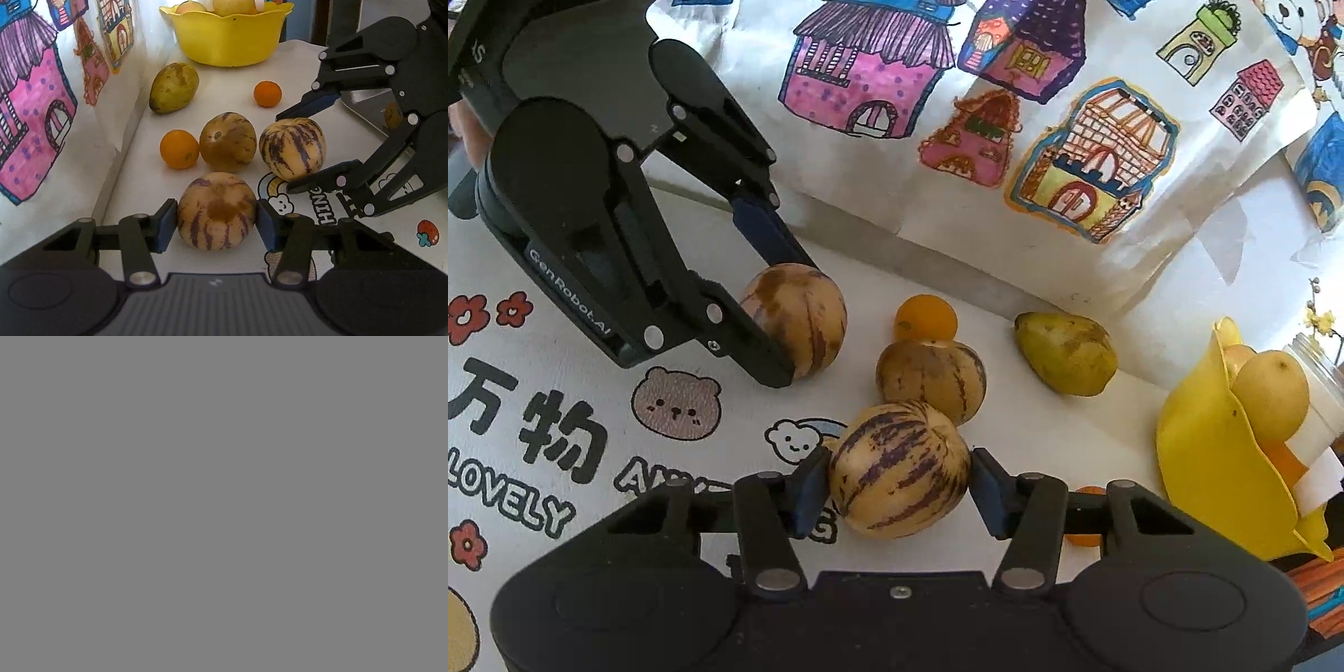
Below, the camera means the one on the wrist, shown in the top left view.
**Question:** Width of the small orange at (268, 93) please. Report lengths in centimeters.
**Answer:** 3.5 cm

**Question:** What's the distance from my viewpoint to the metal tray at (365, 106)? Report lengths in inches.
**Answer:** 11.5 in

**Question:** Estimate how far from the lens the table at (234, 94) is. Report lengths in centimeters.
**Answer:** 32.2 cm

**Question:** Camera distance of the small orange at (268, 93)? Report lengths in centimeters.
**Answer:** 28.6 cm

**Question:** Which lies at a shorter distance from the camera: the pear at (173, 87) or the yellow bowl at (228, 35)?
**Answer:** the pear

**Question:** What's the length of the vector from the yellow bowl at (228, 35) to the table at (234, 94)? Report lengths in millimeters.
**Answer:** 87 mm

